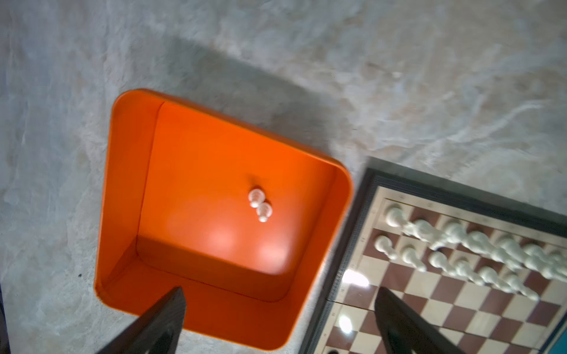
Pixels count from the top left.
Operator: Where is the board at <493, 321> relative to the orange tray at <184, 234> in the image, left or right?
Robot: Right
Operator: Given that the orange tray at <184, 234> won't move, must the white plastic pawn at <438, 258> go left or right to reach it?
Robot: Left
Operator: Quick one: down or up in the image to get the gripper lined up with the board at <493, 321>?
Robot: Down
